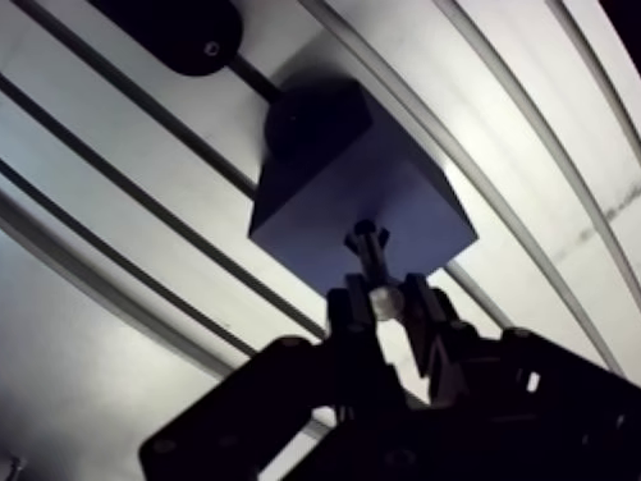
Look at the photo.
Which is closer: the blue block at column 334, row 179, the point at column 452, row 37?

The blue block at column 334, row 179.

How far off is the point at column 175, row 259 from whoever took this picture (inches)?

12.0 in.

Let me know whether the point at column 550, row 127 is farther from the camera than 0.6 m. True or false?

False.

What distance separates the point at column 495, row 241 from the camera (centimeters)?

30.1 cm.

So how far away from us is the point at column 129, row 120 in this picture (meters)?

0.254 m.

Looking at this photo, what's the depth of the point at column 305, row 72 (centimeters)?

24.4 cm.

